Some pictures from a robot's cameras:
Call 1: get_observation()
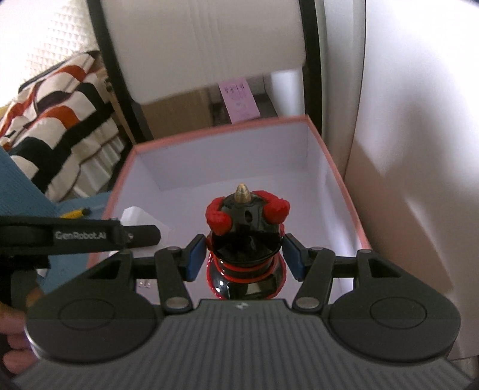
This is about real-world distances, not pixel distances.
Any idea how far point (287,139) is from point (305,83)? Somewhere around 10.9 cm.
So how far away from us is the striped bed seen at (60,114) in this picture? The striped bed seen at (60,114) sits about 57.7 cm away.
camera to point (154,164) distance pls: I'd estimate 37.1 cm.
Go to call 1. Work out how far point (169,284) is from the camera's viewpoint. Roughly 6.5 cm from the viewpoint.
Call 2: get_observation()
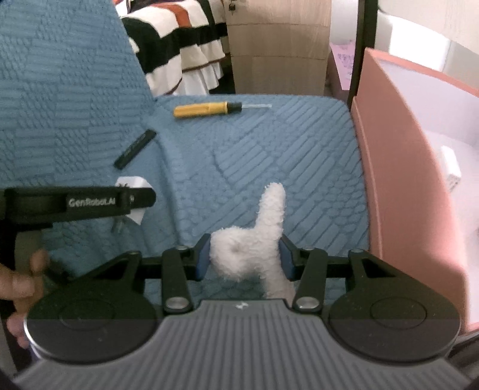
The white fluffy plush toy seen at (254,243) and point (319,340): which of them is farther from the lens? It would be the white fluffy plush toy seen at (254,243).
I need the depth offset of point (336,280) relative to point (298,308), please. Close to 11.5 cm.
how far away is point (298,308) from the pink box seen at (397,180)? Best guess: 15.2 cm.
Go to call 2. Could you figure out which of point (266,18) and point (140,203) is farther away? Point (266,18) is further away.
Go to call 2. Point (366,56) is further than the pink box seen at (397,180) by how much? Point (366,56) is 8.8 cm farther back.
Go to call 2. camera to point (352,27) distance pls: 89.7 cm, roughly.
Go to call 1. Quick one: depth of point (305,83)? 34.8 cm or so.
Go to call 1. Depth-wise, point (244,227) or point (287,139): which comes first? That would be point (244,227).
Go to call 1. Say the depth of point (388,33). About 15.0 cm from the camera.
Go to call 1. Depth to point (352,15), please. The camera is 18.5 cm from point (352,15).
